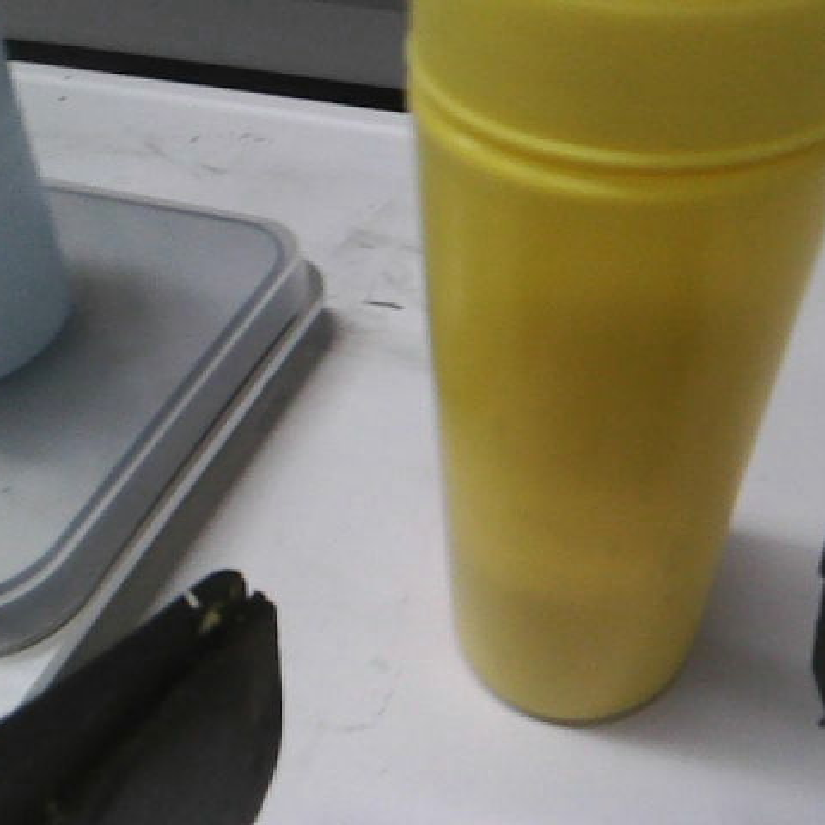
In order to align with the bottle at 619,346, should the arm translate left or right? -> right
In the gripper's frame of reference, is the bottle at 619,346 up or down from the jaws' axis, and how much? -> up: 3.5 cm
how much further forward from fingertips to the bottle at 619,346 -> approximately 1.5 cm
